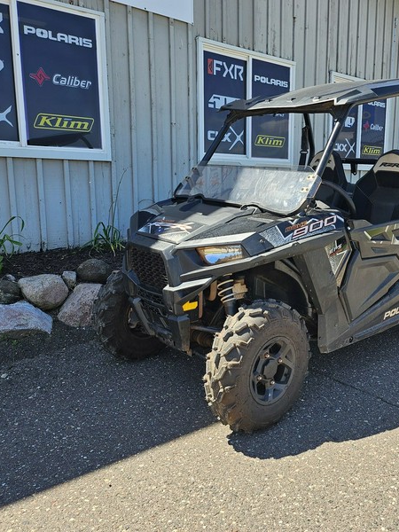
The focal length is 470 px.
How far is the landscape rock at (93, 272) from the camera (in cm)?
473.0
